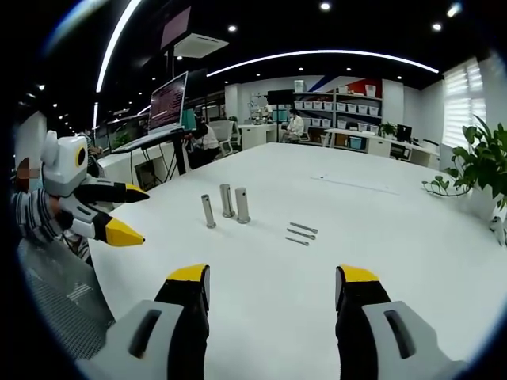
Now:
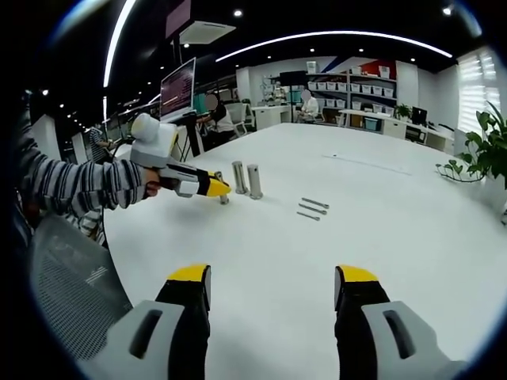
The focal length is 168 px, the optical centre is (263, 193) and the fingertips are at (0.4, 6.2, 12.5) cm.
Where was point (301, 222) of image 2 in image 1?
[290, 247]
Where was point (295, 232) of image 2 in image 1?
[285, 257]
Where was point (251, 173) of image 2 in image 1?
[239, 197]
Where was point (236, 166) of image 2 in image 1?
[224, 189]
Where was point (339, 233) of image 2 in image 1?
[329, 256]
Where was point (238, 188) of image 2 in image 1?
[225, 212]
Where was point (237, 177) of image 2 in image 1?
[224, 200]
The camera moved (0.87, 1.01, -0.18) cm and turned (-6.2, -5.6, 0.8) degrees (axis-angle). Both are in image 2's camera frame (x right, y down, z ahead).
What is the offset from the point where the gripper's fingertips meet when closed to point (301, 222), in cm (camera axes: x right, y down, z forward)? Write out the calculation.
Match in image 1: (290, 247)
Lens distortion: small
Corrected for the turn = (290, 247) rotated by (6.2, 5.6, -0.8) degrees = (307, 228)
Parallax in x = 307 - 301 = 6 px, too small to triangulate
Estimated depth ≈ 25.2 cm
Right of the camera = (x - centre x) × depth / focal length = (301 - 263) × 25.2 / 168 = 5.7 cm
Down from the camera = (y - centre y) × depth / focal length = (222 - 193) × 25.2 / 168 = 4.3 cm
From the fingertips = (right, down, depth) - fingertips = (5.7, 4.3, 25.2) - (0.4, 6.2, 12.5) = (5.3, -1.9, 12.7) cm
Between the fingers? no
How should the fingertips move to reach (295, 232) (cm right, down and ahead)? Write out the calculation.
Match in image 1: (285, 257)
Lens distortion: small
Corrected for the turn = (285, 257) rotated by (6.2, 5.6, -0.8) degrees = (302, 237)
Parallax in x = 302 - 295 = 7 px, too small to triangulate
Estimated depth ≈ 23.5 cm
Right of the camera ≈ 4.7 cm
Down from the camera ≈ 5.6 cm
From the fingertips = (right, down, depth) - fingertips = (4.7, 5.6, 23.5) - (0.4, 6.2, 12.5) = (4.3, -0.6, 11.0) cm
Between the fingers? no
